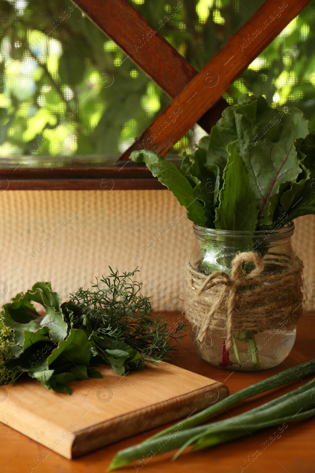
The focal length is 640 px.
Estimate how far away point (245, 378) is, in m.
0.559
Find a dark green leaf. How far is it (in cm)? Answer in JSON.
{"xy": [236, 196], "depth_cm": 54.3}
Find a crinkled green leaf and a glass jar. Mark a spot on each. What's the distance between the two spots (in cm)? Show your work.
Crinkled green leaf: at (271, 148), depth ≈ 57.3 cm
Glass jar: at (220, 260), depth ≈ 56.0 cm
Gap in the image plane ≈ 11.0 cm
Depth gap = 57.3 − 56.0 = 1.3 cm
Distance = √(gap in the image plane² + depth gap²) = √(11.0² + 1.3²) = 11.1 cm
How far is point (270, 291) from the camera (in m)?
0.546
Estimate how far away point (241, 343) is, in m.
0.567
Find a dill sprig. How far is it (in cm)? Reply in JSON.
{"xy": [126, 316], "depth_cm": 61.2}
